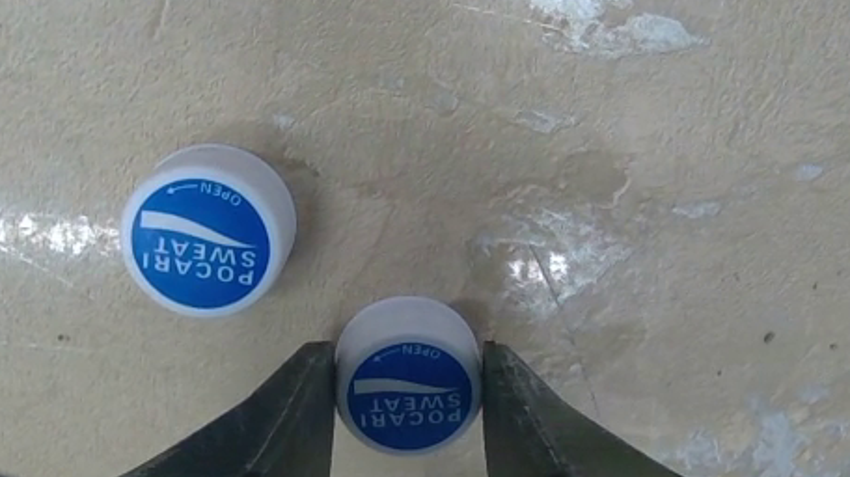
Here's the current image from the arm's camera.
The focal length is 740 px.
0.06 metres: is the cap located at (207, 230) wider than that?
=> no
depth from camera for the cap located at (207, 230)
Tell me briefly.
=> The z-distance from the camera to the cap located at (207, 230) is 12.8 centimetres.
